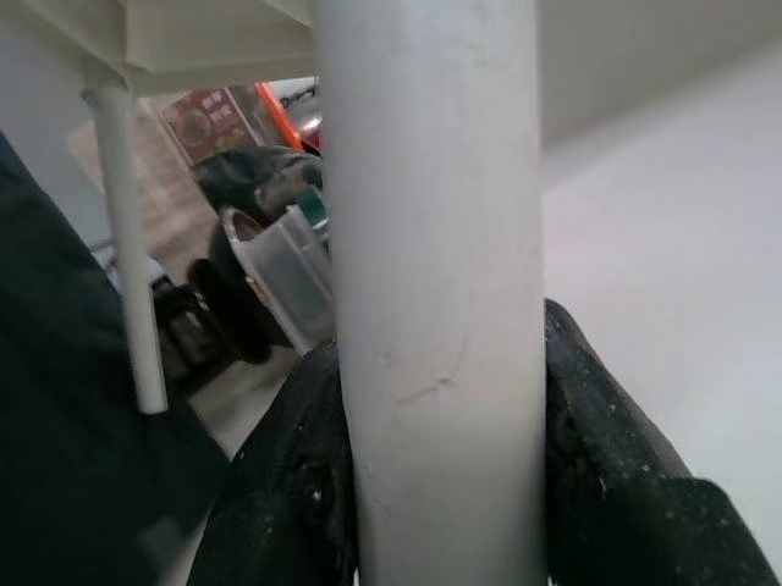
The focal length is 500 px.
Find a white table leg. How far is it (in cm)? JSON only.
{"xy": [429, 243], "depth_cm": 5.8}
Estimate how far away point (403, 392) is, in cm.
6.1
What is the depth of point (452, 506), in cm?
6.2
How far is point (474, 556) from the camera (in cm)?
6.3
